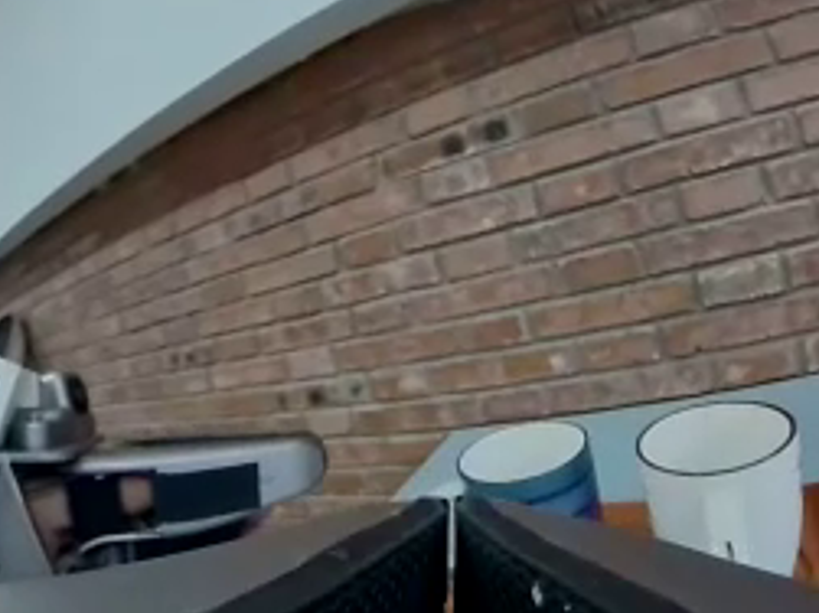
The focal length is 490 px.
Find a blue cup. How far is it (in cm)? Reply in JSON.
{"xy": [536, 471], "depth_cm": 23.8}
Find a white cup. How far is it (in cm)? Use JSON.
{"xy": [716, 480], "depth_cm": 18.1}
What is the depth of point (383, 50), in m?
0.755
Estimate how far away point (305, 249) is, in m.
0.859
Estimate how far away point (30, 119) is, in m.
1.017
